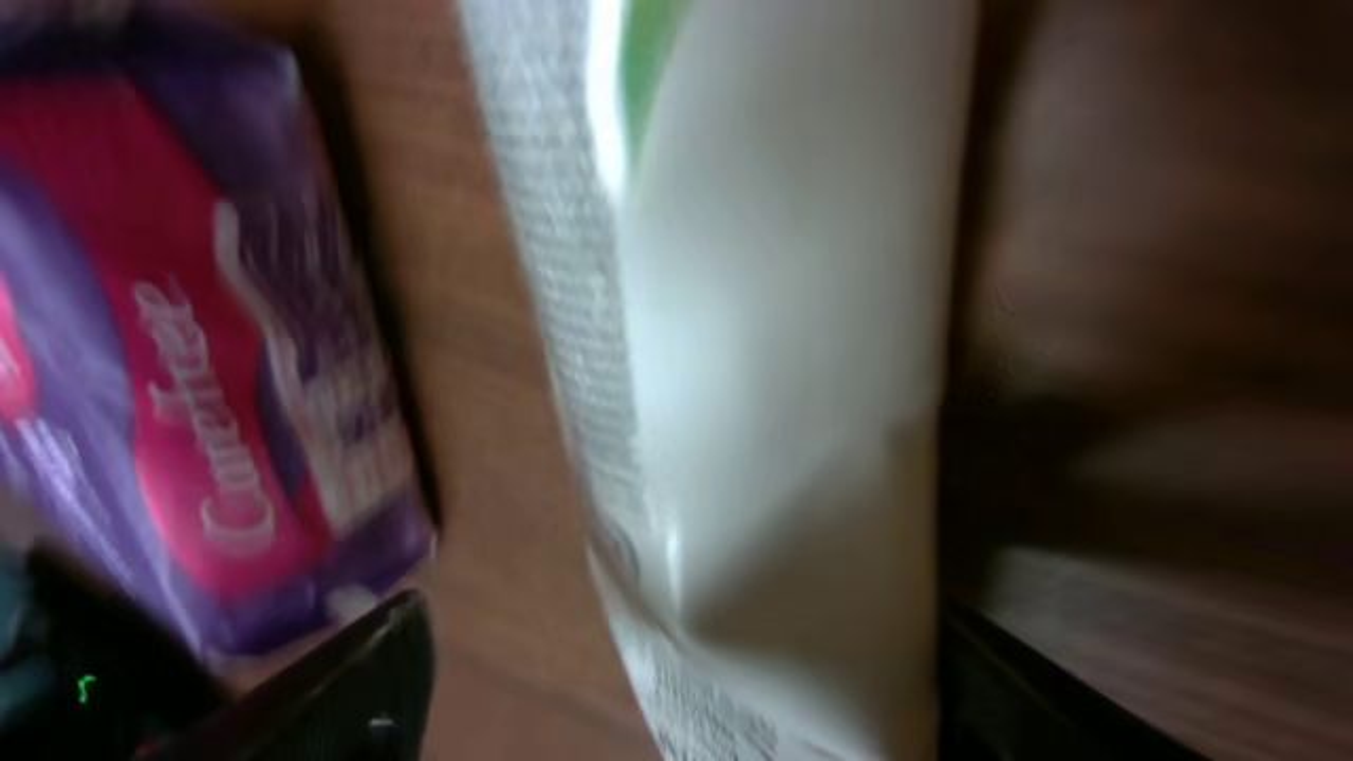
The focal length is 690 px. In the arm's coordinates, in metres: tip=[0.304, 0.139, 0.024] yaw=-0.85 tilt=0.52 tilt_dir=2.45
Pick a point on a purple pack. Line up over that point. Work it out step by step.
Purple pack: at (208, 457)
Going straight down, the gripper lands at: (668, 629)
Gap right in the image ≈ -0.087 m
Gap up in the image ≈ 0.006 m
Image right, in the arm's axes = (cos(yaw), sin(yaw)) = (cos(-0.85), sin(-0.85)) = (0.660, -0.751)
Image up, in the arm's axes = (-sin(yaw), cos(yaw)) = (0.751, 0.660)
Move = gap right * image right + gap up * image up = -0.087 * (0.660, -0.751) + 0.006 * (0.751, 0.660) = (-0.053, 0.069) m
New position = tip + move = (0.304, 0.139) + (-0.053, 0.069) = (0.251, 0.208) m
Distance to move = sqrt((-0.053)^2 + 0.069^2) = 0.087 m
Lined up before moving (within 0.02 m)? 0.087 >= 0.02, so no
